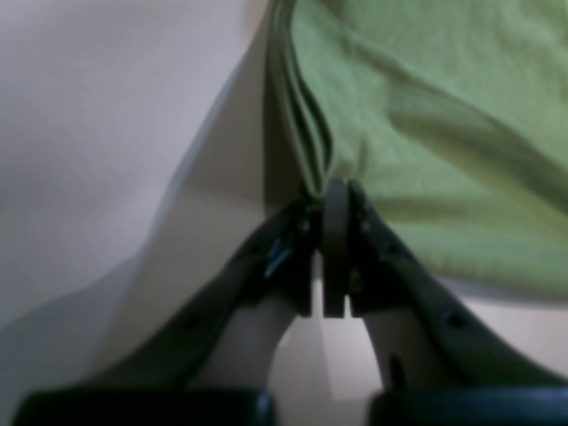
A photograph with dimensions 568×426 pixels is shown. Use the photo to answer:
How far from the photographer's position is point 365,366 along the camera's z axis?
0.17 m

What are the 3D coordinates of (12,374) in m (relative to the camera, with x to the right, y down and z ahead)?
(-0.091, 0.055, 0.119)

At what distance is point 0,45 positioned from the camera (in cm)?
12.1

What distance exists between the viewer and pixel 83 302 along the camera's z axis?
126 mm

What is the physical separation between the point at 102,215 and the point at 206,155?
44mm

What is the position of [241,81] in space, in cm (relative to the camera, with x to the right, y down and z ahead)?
(-1.8, -5.8, 14.7)

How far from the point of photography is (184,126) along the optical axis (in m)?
0.14

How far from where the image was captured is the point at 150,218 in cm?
13.4

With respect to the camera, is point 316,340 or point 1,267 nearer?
point 1,267

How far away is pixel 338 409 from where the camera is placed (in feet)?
0.52

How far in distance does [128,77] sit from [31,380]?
4.47 inches

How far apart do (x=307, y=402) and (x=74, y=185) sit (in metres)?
0.14

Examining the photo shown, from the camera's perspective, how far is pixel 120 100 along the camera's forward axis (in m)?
0.13

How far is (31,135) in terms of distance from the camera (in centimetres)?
12.3

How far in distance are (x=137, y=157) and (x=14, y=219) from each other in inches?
1.73

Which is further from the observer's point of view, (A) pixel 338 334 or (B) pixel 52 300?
(A) pixel 338 334

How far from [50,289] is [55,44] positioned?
0.286 ft

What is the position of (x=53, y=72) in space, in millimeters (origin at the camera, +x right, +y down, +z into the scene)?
(-81, -50, 125)

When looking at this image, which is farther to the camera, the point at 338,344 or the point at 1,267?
the point at 338,344

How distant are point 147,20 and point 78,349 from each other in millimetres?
127

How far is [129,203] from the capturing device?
132mm
